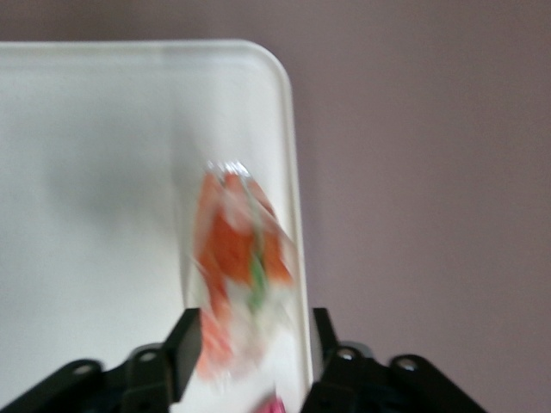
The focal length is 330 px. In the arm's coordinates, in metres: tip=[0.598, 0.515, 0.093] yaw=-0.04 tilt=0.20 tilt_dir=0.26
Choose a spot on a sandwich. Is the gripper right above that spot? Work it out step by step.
Sandwich: at (237, 259)
Going straight down, the gripper lands at: (250, 293)
Offset right in the picture ~ -0.007 m
Offset up in the picture ~ 0.021 m
Picture right, in the arm's axes = (cos(yaw), sin(yaw)) = (cos(-0.04), sin(-0.04)) = (0.999, -0.040)
Picture up, in the arm's axes = (-sin(yaw), cos(yaw)) = (0.040, 0.999)
Move = offset right * picture right + offset up * picture up = -0.007 * (0.999, -0.040) + 0.021 * (0.040, 0.999) = (-0.006, 0.021) m
Goal = tip + move = (0.598, 0.515) + (-0.006, 0.021) = (0.592, 0.536) m
Distance to move = sqrt((-0.006)**2 + 0.021**2) = 0.022 m
Lined up (within 0.02 m)? 0.022 >= 0.02, so no
